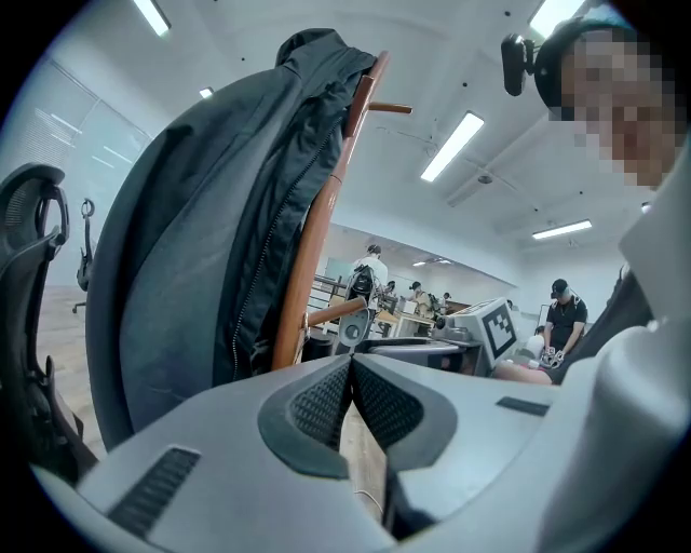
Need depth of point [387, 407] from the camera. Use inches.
2.6

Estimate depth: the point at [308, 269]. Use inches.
7.9

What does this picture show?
A fisheye view from a gripper in a bright indoor workspace, with a dark jacket hanging on a wooden stand and several people in the room.

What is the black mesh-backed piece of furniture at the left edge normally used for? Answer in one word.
Sitting

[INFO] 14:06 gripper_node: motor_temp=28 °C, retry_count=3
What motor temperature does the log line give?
28 °C

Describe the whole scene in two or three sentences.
The jaws of a grey gripper with dark textured pads fill the bottom of a wide, curved view. Beyond them a dark zippered garment hangs from a reddish-brown wooden stand, and a person with a blurred face is close by on the right. Further back, other people are working in a white room with bright ceiling lights.

